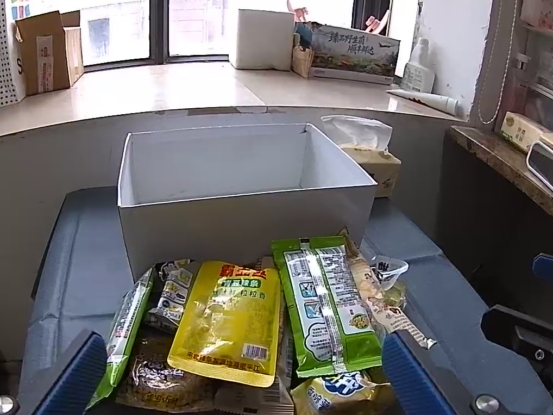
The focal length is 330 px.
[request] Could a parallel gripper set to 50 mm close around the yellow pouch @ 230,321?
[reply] No
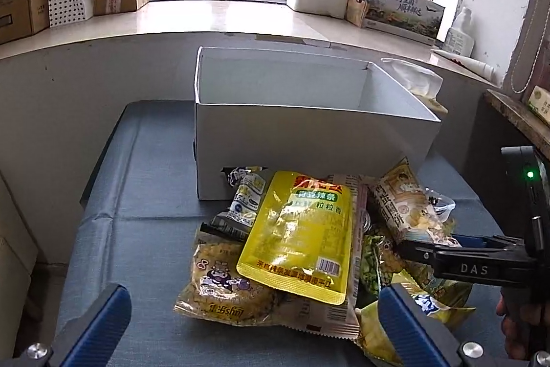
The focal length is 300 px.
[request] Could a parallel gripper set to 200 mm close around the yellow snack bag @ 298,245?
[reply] Yes
